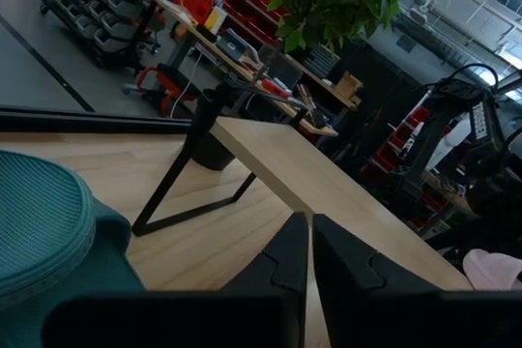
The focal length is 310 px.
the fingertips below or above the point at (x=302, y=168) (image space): Below
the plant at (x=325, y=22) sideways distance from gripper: Right 5.0 cm
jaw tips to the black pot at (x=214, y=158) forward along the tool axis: 39.7 cm
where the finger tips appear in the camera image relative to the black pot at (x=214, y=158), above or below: Below
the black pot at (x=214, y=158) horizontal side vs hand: Left
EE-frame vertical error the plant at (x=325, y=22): Up 10.9 cm
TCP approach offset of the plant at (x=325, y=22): 38.5 cm
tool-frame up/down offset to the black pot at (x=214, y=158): Down 9.1 cm
